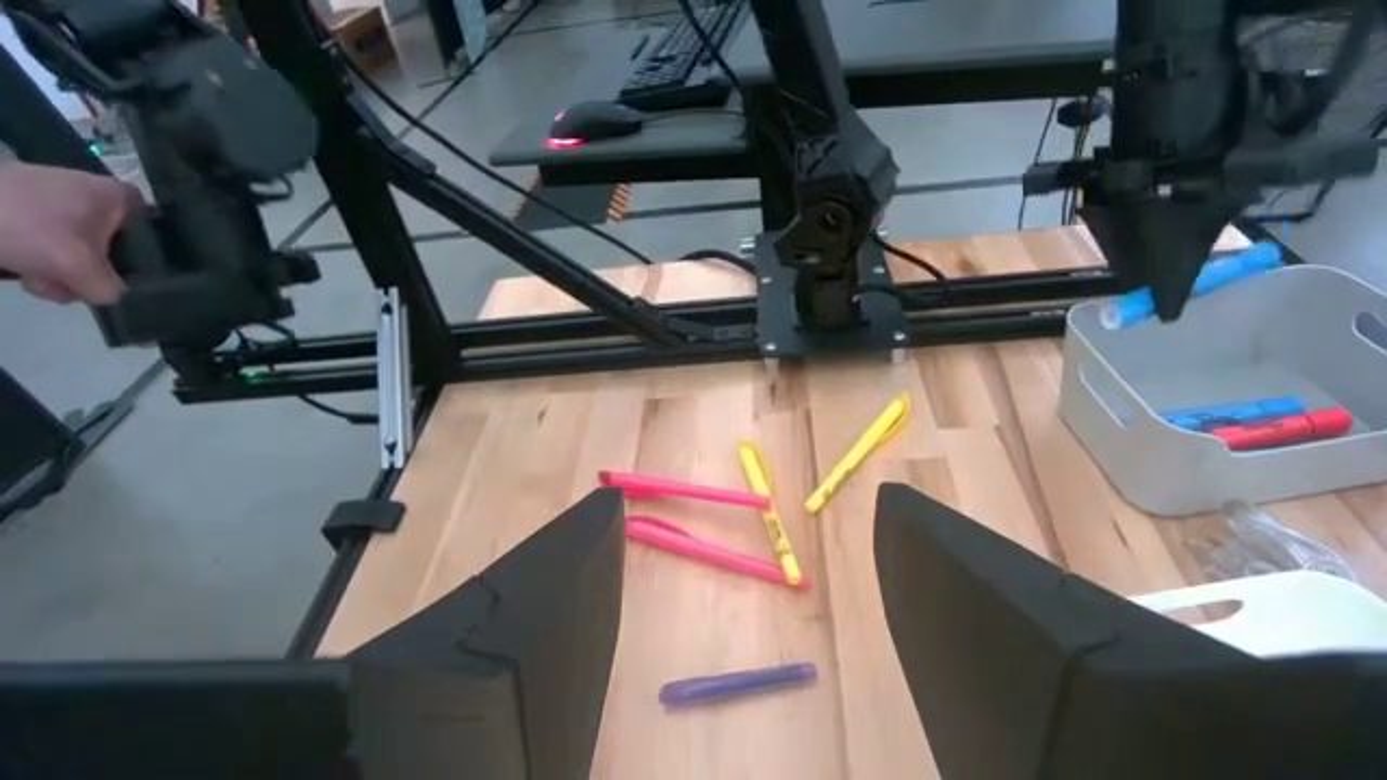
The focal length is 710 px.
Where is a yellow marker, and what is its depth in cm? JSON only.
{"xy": [889, 423], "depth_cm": 53.3}
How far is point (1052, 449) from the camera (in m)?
0.500
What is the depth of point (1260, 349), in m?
0.513
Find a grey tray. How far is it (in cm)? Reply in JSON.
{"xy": [1279, 336], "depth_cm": 50.3}
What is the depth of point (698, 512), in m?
0.502
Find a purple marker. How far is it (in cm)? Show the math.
Position in the image: (724, 685)
Edge pixels: (659, 696), (816, 673)
Size in pixels = sqrt((816 - 659)^2 + (696 - 673)^2) = 159 px
Real size: about 9.0 cm
Depth = focal length * real size / size in pixels = 710 * 9.0 / 159 = 40.2 cm
